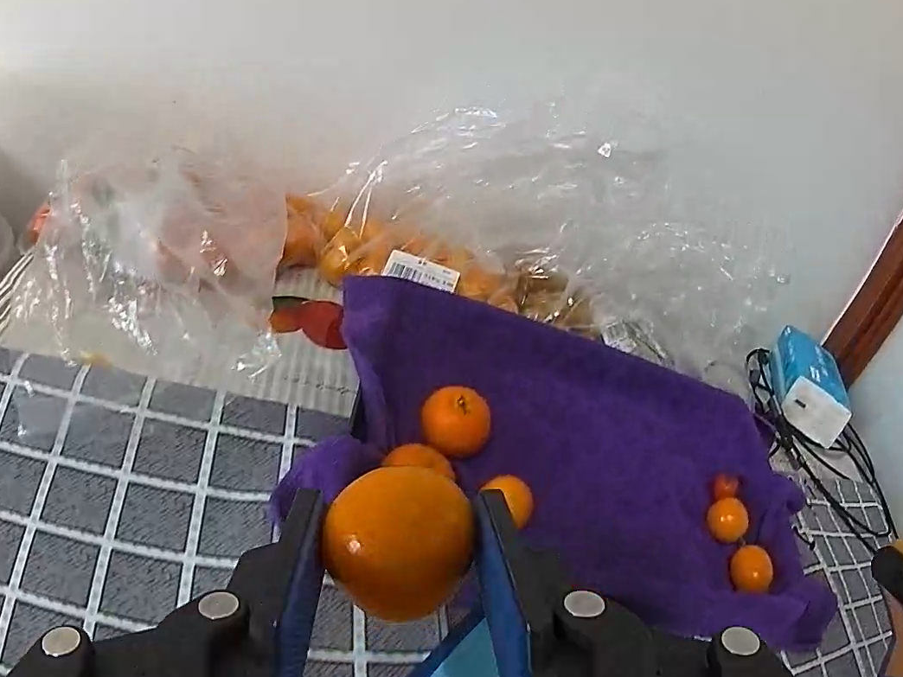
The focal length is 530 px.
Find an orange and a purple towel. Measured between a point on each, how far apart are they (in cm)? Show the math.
Orange: at (400, 531), depth ≈ 9.8 cm
Purple towel: at (616, 441), depth ≈ 36.7 cm
Gap in the image plane ≈ 16.1 cm
Depth gap = 36.7 − 9.8 = 26.9 cm
Straight-line distance = √(gap in the image plane² + depth gap²) = √(16.1² + 26.9²) = 31.3 cm
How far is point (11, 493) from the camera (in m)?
0.21
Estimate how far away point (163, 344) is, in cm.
29.5
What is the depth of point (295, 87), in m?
0.40
